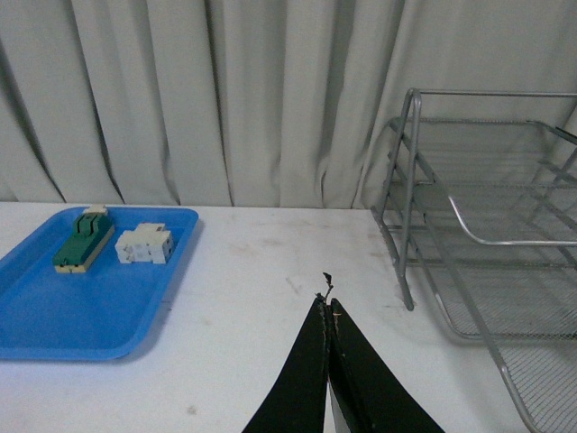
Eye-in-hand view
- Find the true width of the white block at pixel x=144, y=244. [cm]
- Roughly 9.0cm.
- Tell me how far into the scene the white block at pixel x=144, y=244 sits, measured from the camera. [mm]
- Roughly 582mm.
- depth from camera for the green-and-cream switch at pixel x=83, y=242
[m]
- Roughly 0.599m.
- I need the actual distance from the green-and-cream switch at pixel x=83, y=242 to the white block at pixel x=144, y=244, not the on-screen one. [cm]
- Roughly 11.2cm.
